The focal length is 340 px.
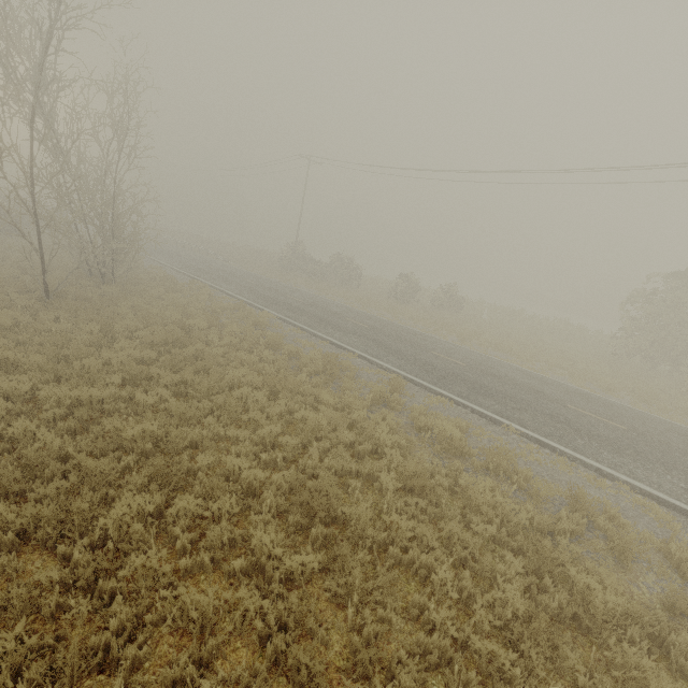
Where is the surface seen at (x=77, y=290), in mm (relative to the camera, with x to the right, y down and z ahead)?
(-12266, -2453, 15859)

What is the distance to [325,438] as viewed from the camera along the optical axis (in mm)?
8352

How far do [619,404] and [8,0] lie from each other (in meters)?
26.4

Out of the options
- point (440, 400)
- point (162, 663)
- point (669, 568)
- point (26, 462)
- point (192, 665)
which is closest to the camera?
point (192, 665)

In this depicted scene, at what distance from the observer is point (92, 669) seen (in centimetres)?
362

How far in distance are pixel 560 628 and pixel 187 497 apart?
5.96 m

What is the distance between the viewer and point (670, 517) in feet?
24.6

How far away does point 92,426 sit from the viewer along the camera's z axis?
723cm

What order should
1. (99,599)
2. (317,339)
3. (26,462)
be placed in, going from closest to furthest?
(99,599) → (26,462) → (317,339)

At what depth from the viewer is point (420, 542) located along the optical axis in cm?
580

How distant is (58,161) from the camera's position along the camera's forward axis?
52.3ft

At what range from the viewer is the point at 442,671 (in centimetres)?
424

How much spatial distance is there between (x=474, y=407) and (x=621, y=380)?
1137 cm

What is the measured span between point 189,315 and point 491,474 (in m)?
12.9

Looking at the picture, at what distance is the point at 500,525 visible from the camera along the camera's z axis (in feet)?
21.7

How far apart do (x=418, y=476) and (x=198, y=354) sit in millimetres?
8282

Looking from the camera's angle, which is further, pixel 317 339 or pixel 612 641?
pixel 317 339

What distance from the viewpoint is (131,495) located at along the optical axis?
5680mm

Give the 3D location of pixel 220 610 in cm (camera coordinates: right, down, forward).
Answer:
(-147, 317, 410)

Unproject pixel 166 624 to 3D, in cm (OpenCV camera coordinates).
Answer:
(-201, 317, 389)

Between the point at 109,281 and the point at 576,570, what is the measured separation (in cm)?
2300

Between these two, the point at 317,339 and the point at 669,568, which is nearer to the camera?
the point at 669,568

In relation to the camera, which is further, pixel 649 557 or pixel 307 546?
pixel 649 557
